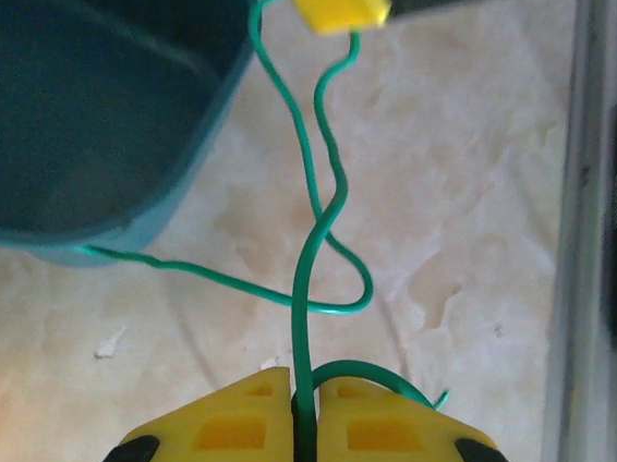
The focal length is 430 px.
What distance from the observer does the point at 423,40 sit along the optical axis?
0.30 m

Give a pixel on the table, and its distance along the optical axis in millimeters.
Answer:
(462, 190), 263 millimeters

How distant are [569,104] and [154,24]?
11.39 inches

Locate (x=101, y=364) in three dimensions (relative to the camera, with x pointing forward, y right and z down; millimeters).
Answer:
(184, -90, 58)

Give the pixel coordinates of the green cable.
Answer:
(307, 244)

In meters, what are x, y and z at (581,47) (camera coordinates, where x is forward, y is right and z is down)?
(0.344, 0.219, -0.147)

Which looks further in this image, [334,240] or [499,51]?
[499,51]

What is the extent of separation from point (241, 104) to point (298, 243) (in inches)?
3.57

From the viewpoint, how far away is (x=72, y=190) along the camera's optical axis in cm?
20.5

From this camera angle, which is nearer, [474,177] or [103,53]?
[103,53]

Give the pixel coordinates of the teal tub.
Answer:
[179, 195]

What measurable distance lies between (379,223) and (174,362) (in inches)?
5.06

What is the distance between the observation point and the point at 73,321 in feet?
0.61

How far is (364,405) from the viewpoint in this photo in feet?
0.24

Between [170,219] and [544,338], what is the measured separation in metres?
0.21

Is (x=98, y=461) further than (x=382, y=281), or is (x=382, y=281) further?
(x=382, y=281)

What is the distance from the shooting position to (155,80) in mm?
238

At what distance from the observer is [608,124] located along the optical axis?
0.32 m

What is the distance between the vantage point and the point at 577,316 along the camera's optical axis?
0.25m

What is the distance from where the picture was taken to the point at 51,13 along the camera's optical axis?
0.785ft
